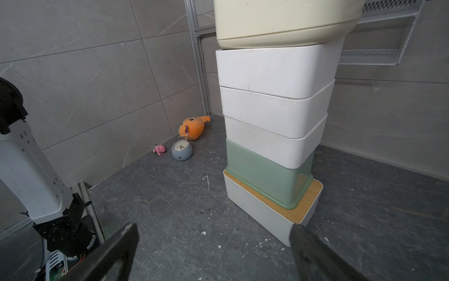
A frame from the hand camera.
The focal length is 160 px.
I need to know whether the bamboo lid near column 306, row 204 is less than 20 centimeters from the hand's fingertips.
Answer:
No
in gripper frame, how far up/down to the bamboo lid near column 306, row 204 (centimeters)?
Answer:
Down 17.0 centimeters
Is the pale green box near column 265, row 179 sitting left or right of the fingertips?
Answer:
Right
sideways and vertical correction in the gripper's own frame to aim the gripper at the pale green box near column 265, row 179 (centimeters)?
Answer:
Right 10.3 centimeters / down 13.4 centimeters
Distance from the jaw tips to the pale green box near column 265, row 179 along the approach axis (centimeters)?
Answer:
20.7 centimeters
